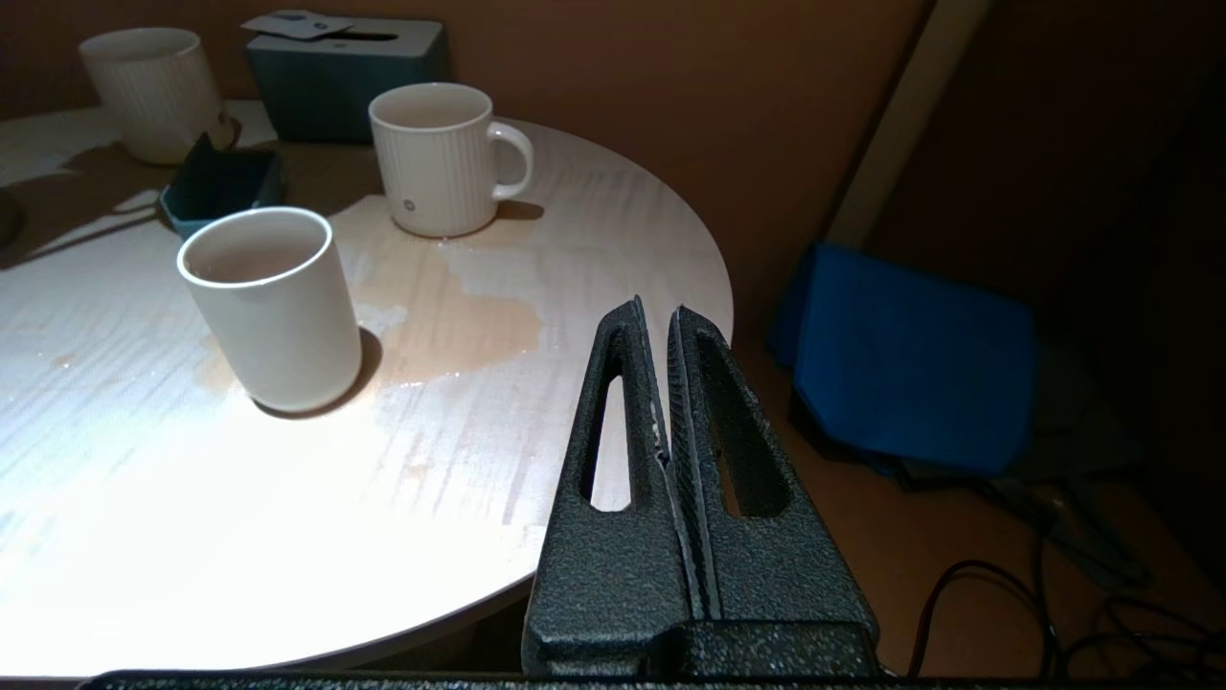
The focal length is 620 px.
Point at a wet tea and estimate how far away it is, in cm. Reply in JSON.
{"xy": [470, 334], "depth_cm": 42.1}
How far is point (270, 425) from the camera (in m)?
0.355
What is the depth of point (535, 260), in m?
0.489
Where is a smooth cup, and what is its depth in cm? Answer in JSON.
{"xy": [274, 308], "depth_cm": 30.4}
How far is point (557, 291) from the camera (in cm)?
45.9
